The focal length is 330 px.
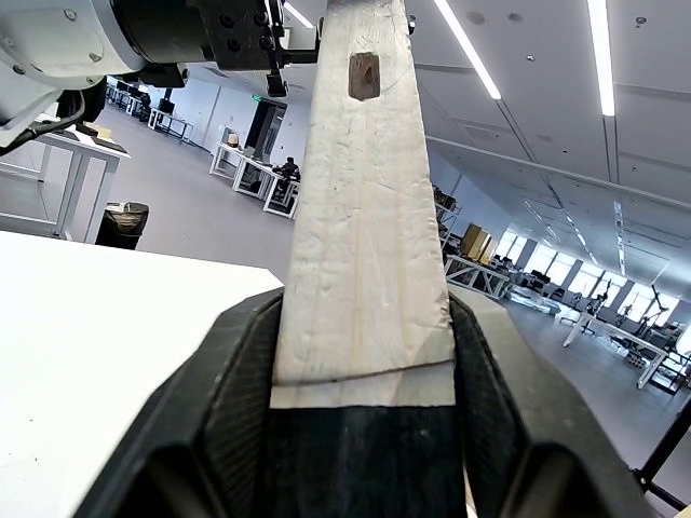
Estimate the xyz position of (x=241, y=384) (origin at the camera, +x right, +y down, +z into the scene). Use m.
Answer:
(-0.022, 0.021, 0.062)

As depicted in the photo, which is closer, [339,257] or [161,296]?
[339,257]

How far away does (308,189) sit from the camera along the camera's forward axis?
0.096 m

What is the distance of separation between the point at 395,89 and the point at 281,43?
91 mm

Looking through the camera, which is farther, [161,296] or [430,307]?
[161,296]

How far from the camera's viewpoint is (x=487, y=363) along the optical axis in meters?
0.060

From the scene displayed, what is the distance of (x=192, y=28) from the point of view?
160 mm

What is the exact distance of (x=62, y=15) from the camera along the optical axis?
14.7cm

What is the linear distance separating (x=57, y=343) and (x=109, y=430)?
158 mm

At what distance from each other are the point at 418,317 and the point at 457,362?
0.042ft

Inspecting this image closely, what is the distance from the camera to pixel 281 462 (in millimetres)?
67

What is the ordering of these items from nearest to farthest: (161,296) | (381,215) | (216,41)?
(381,215)
(216,41)
(161,296)

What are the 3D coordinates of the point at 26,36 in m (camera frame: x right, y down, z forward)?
(-0.159, -0.114, 0.151)

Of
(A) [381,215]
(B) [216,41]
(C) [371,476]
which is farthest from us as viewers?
(B) [216,41]

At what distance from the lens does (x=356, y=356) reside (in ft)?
0.245

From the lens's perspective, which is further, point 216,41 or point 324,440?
point 216,41

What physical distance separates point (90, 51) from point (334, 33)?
125mm

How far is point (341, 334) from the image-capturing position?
0.077m

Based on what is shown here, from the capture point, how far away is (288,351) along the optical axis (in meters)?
0.076

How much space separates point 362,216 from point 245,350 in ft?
0.153

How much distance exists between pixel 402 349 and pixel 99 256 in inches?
30.11

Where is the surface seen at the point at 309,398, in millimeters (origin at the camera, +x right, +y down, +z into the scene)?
(-11, 27, 72)

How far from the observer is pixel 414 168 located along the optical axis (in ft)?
0.320
